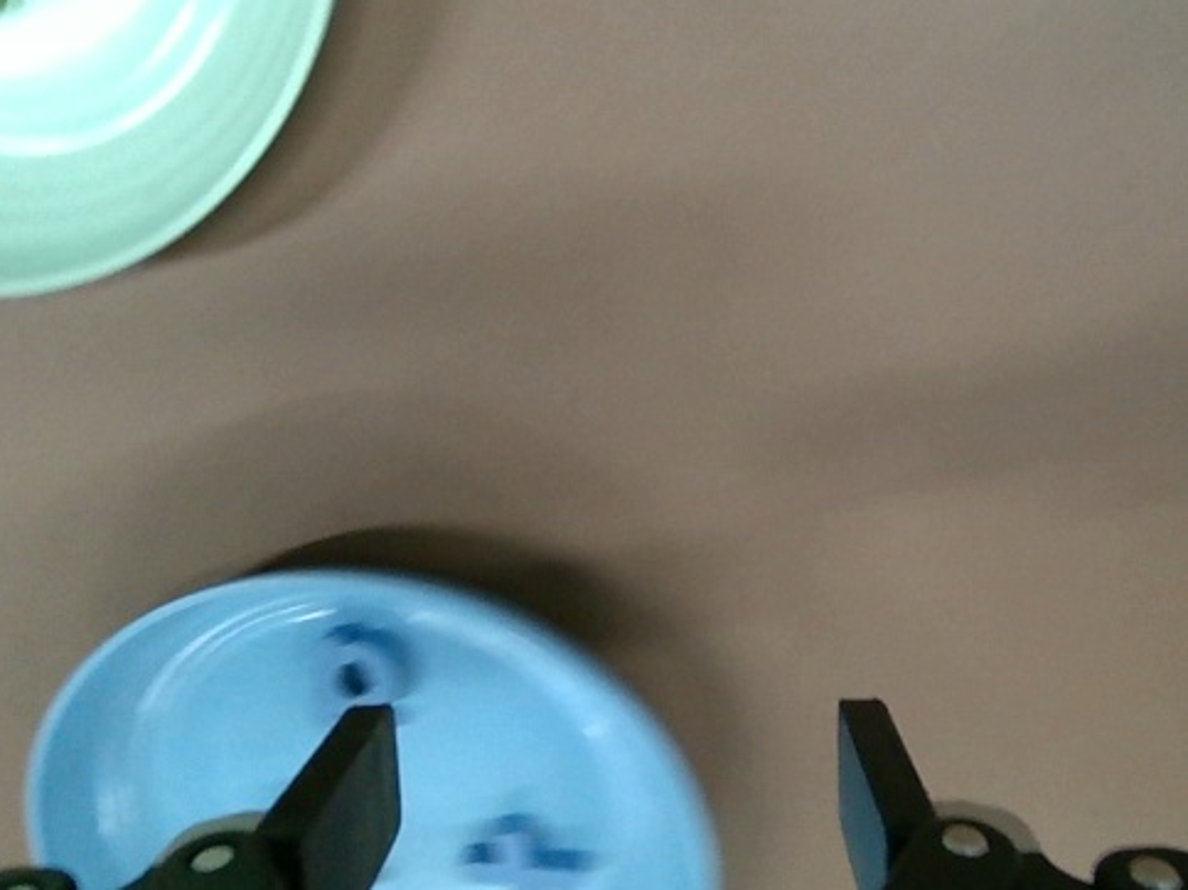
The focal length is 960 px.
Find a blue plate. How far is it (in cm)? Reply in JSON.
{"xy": [554, 849], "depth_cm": 28.0}
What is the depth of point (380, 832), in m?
0.142
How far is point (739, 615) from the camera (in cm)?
26.2
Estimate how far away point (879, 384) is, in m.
0.239
